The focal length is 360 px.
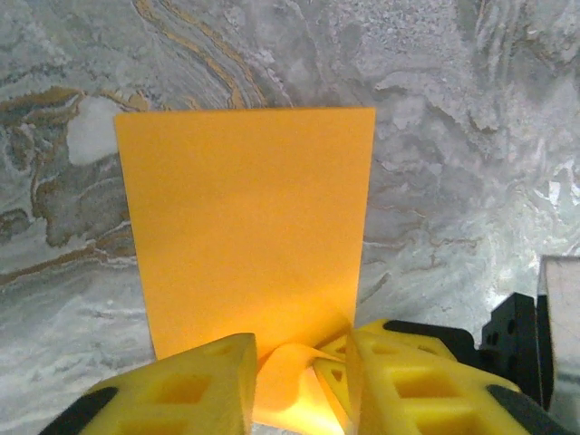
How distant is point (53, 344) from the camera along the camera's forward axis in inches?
4.11

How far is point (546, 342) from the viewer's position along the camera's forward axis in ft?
0.477

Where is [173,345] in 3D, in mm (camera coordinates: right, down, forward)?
(-44, 46, 129)

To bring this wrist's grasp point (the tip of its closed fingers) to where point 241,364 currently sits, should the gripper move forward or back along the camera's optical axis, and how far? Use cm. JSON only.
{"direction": "back", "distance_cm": 2.0}

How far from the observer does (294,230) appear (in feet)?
0.487

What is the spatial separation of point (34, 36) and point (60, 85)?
1.1 centimetres

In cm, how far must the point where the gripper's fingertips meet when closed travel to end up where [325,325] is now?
8.7

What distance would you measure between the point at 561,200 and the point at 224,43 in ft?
1.189

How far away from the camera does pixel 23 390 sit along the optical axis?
103mm

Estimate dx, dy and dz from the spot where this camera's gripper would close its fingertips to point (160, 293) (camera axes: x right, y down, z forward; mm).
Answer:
(-47, -10, 27)

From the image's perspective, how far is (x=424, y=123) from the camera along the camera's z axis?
181 millimetres

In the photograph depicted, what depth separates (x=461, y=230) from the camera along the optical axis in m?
0.235

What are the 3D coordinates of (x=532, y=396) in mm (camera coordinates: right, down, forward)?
(90, 68, 133)

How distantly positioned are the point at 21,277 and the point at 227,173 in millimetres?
66

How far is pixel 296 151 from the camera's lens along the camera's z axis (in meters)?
0.138

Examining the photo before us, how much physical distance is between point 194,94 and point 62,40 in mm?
35

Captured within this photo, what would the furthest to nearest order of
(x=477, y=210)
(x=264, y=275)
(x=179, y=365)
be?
(x=477, y=210)
(x=264, y=275)
(x=179, y=365)

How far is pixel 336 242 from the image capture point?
0.543ft

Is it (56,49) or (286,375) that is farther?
(286,375)

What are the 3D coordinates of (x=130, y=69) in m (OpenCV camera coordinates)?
(-0.045, -0.041, 0.098)

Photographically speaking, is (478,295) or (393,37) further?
(478,295)

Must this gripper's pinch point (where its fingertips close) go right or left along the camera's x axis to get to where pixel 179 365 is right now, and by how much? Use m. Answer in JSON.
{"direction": "left", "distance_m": 0.025}

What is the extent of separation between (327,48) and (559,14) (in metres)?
0.208

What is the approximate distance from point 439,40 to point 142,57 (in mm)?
141

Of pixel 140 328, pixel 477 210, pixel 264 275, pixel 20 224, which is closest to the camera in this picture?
pixel 20 224

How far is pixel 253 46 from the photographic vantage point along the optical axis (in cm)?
11.7

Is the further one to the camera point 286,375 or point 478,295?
point 478,295
